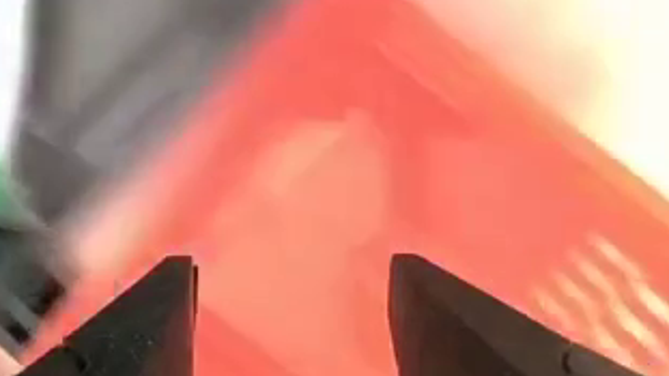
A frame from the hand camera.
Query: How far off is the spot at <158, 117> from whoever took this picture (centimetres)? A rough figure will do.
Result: About 21 centimetres from the camera.
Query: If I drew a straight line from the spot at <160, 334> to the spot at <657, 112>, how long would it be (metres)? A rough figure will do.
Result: Roughly 0.16 metres.
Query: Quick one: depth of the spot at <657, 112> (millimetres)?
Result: Somewhere near 198 millimetres.
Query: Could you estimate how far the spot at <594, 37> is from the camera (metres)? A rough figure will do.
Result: It's 0.19 metres away.
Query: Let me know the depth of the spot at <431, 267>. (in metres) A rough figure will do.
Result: That's 0.10 metres.
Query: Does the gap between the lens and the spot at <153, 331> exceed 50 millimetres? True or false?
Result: true
